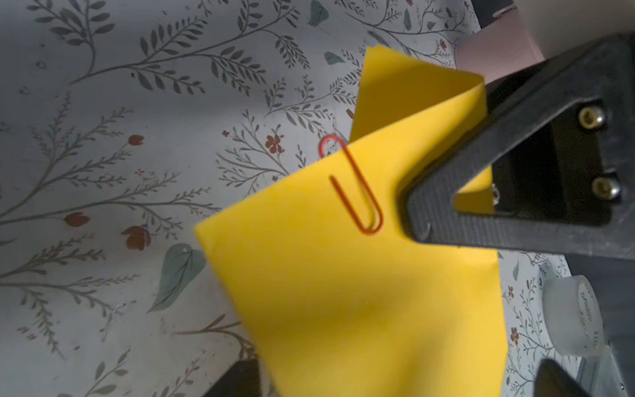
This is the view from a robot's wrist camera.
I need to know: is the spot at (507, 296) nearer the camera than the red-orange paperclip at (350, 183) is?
no
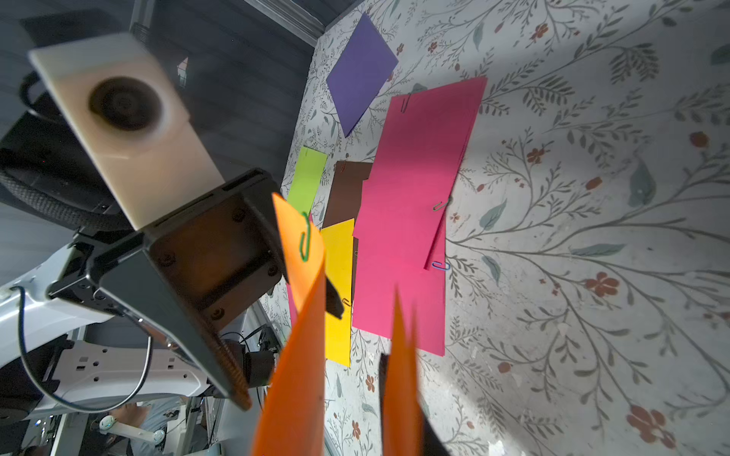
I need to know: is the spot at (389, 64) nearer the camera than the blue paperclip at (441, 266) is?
no
